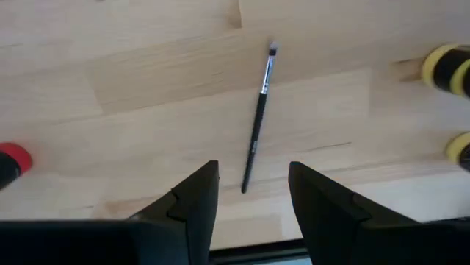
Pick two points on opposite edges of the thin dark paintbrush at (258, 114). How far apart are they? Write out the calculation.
True size ≈ 14.5 cm
Endpoints: (242, 193), (274, 42)
Size in the image = √((274 − 242)² + (193 − 42)²) = 154 px
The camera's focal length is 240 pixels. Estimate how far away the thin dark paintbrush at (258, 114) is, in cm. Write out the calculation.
Distance from the camera = focal length × true size ÷ size in the image = 240 × 14.5 ÷ 154 = 22.6 cm
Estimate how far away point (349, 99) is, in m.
0.203
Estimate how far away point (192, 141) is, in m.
0.221
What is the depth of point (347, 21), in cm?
17.6
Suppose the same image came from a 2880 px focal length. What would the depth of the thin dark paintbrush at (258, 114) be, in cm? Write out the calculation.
Distance from the camera = focal length × true size ÷ size in the image = 2880 × 14.5 ÷ 154 = 271.2 cm
